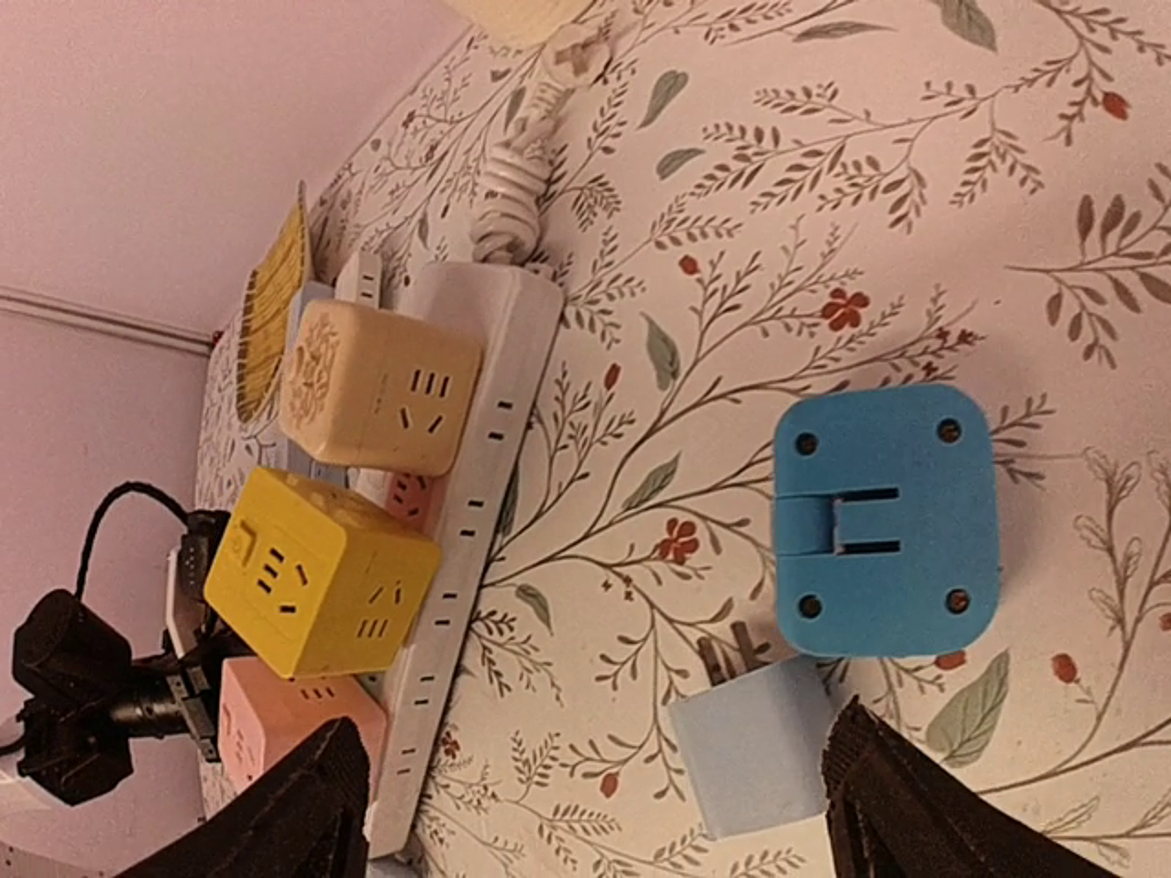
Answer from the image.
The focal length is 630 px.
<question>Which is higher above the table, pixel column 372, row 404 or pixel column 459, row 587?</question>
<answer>pixel column 372, row 404</answer>
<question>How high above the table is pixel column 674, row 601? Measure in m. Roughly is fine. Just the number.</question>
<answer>0.00</answer>
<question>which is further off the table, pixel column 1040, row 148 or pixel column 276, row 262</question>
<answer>pixel column 276, row 262</answer>
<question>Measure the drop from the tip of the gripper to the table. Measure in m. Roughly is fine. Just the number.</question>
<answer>0.09</answer>
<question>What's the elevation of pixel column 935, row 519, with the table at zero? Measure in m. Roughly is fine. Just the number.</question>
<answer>0.02</answer>
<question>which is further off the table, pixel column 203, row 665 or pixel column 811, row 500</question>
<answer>pixel column 203, row 665</answer>
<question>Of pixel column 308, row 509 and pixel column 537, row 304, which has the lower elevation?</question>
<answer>pixel column 537, row 304</answer>
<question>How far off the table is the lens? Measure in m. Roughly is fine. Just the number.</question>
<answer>0.17</answer>
